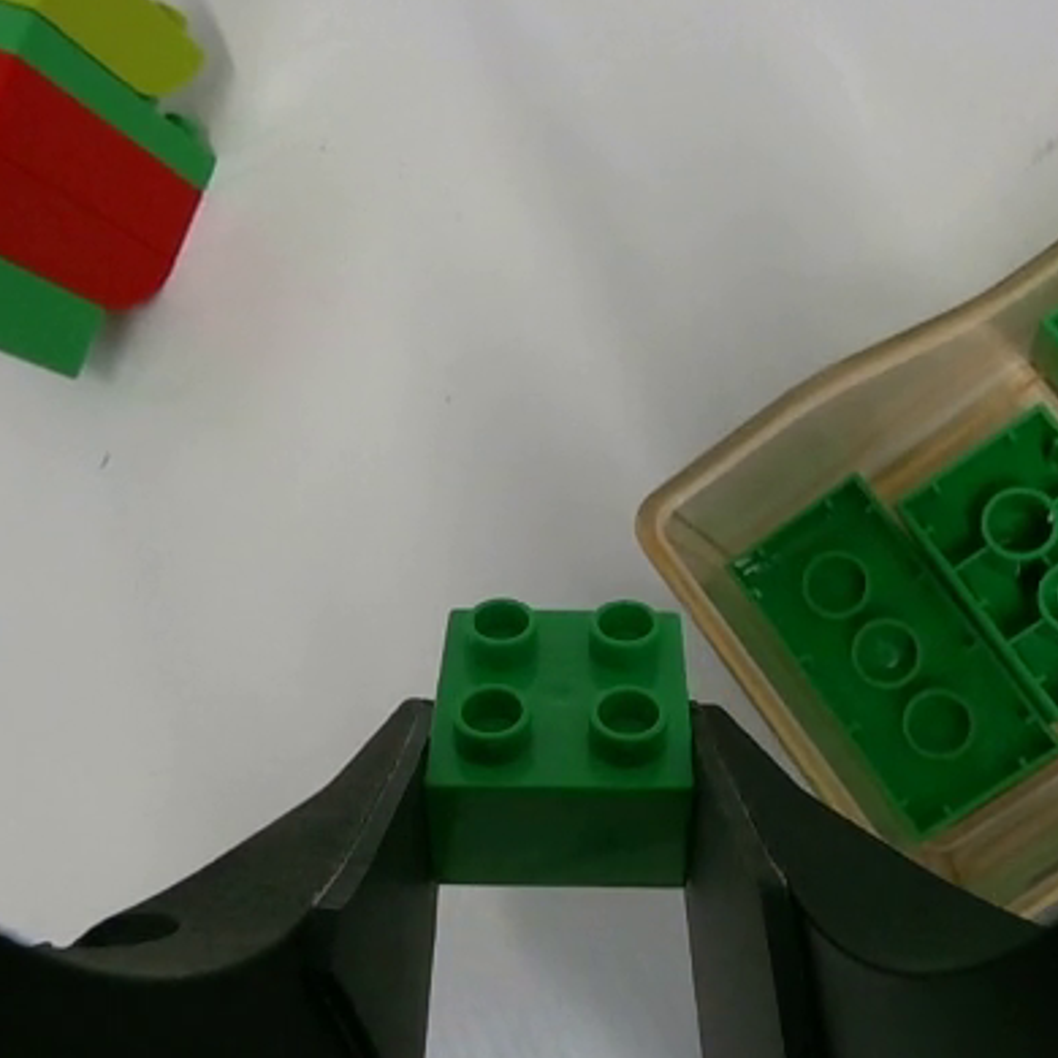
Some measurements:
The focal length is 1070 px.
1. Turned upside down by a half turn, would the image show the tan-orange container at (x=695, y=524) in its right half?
no
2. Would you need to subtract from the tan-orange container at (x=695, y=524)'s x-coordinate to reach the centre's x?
yes
